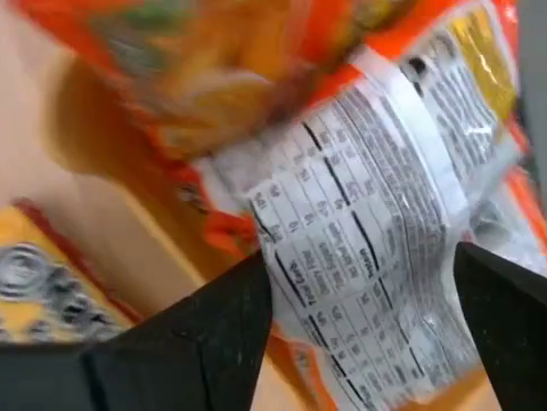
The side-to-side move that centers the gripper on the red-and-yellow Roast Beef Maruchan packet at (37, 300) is 13 cm to the left.
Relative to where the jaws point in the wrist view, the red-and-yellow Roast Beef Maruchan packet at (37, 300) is 3 cm down.
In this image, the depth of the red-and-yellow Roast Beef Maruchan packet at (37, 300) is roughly 15 cm.
